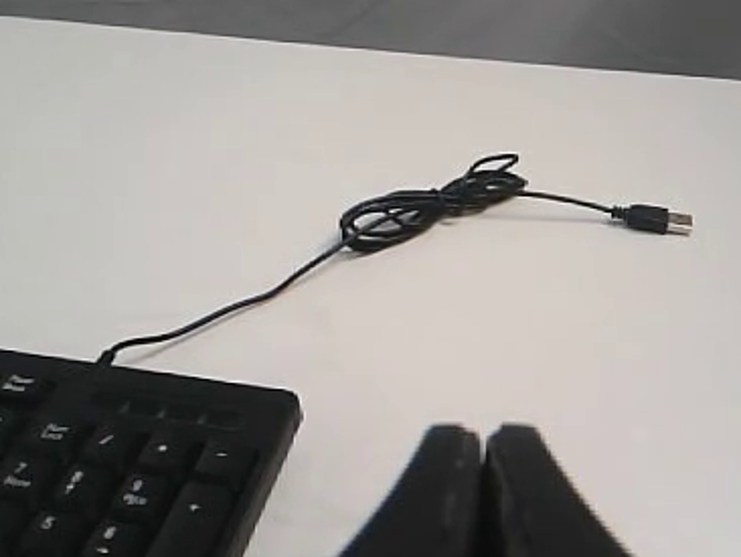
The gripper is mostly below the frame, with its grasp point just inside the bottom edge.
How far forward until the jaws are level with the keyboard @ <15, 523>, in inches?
5.5 inches
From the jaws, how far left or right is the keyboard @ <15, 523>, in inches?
left 5.0 inches
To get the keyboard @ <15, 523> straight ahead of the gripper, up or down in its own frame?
down
